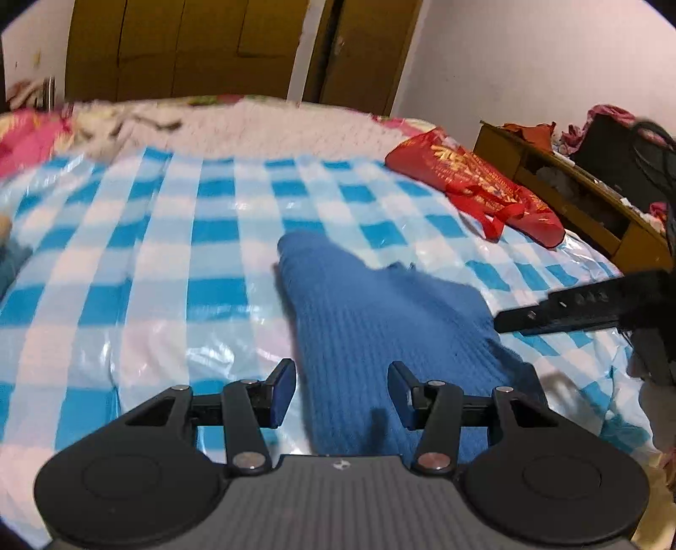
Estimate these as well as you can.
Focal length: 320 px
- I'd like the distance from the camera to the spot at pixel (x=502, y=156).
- 131.5 cm
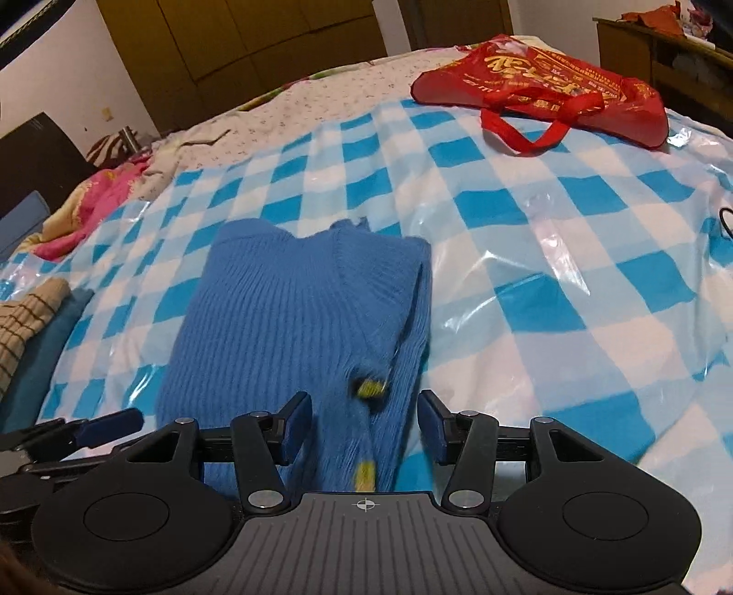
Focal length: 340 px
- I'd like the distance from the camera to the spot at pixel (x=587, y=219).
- 23.9 cm
